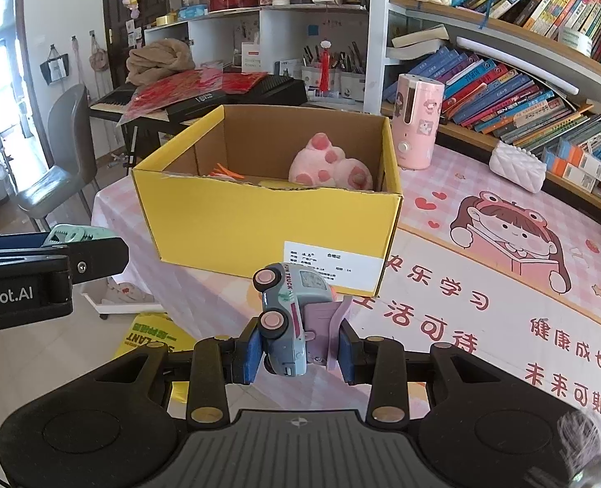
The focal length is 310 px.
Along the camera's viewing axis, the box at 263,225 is 10.2 inches out.
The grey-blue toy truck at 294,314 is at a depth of 5.0 inches.
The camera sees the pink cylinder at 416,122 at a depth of 18.0 inches.
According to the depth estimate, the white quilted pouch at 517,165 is 18.7 inches from the camera.
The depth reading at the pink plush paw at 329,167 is 14.6 inches.
